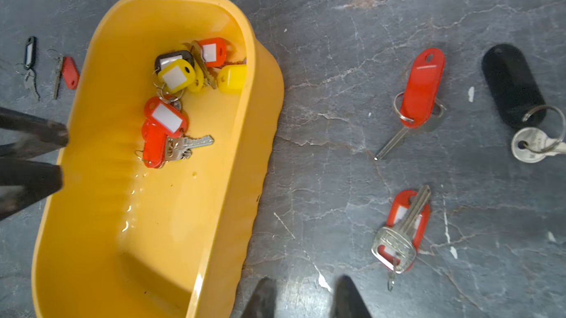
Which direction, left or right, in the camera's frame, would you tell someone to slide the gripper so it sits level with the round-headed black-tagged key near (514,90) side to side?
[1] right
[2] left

[1] right

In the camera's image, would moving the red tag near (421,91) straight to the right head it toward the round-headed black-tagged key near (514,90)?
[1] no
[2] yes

[2] yes

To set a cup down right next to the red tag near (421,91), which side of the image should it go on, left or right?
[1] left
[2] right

[2] right

